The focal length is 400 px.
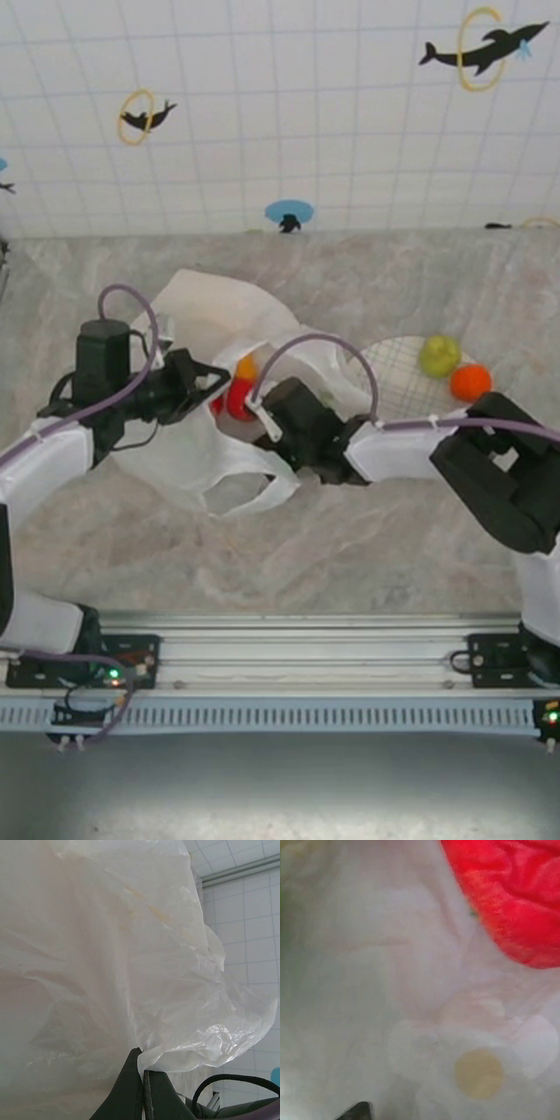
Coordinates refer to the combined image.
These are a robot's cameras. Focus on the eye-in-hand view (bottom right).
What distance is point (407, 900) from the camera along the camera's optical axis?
118mm

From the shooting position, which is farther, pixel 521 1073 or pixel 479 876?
pixel 521 1073

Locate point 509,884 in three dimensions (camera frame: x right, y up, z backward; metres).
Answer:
(0.016, 0.017, -0.069)

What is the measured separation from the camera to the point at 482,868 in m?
0.071

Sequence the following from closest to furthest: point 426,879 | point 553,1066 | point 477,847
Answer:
1. point 477,847
2. point 553,1066
3. point 426,879

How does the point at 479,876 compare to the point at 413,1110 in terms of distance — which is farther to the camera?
the point at 413,1110

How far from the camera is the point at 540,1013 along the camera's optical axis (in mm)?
101

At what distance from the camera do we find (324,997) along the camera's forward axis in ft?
0.376

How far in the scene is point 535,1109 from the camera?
9.5 centimetres

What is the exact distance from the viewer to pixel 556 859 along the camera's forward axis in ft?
0.209

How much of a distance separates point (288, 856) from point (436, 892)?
0.049 meters

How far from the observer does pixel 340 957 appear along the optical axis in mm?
117

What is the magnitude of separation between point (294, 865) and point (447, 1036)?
7.2 cm

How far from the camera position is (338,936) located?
0.119 m

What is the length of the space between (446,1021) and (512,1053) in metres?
0.019

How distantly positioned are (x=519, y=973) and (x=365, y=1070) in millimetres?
48

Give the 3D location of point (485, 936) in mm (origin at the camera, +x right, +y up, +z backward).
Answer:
(18, 12, -110)

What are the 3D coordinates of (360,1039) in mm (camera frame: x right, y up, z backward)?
(-15, -16, -109)

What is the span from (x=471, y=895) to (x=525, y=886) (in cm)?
1.2

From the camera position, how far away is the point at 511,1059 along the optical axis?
10.0 centimetres

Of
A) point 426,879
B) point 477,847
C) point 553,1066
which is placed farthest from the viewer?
point 426,879

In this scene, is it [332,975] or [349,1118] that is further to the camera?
[332,975]

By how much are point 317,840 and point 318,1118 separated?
0.272 ft
